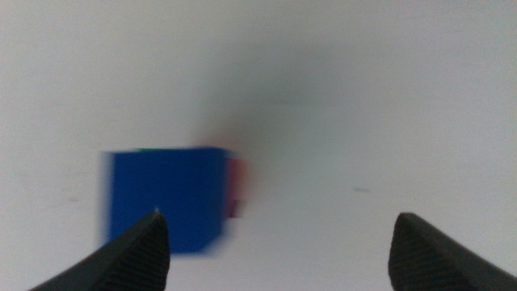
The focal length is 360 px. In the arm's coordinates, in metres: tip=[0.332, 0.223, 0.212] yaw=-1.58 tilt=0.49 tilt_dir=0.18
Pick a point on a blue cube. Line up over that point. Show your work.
Blue cube: at (165, 199)
Going straight down, the gripper lands at: (290, 211)
Error right in the picture: about -0.058 m
Error up in the picture: about 0.012 m
Picture right, in the arm's axes = (cos(yaw), sin(yaw)) = (cos(-1.58), sin(-1.58)) = (-0.009, -1.000)
Picture up, in the arm's axes = (-sin(yaw), cos(yaw)) = (1.000, -0.009)
Move = error right * picture right + error up * picture up = -0.058 * (-0.009, -1.000) + 0.012 * (1.000, -0.009) = (0.013, 0.058) m
New position = tip + move = (0.332, 0.223) + (0.013, 0.058) = (0.345, 0.281) m
Distance to move = sqrt(0.013^2 + 0.058^2) = 0.059 m
Lined up before the move (within 0.02 m)? 0.059 >= 0.02, so no
